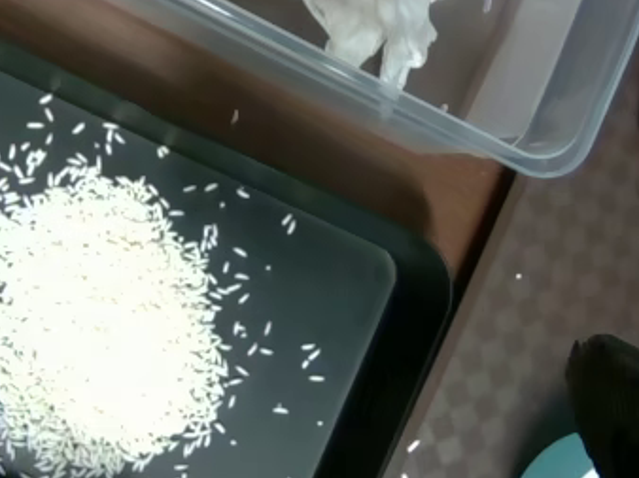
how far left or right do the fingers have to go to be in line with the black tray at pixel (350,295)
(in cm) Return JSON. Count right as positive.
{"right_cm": 3.6}

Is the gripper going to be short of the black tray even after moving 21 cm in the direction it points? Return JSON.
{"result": false}

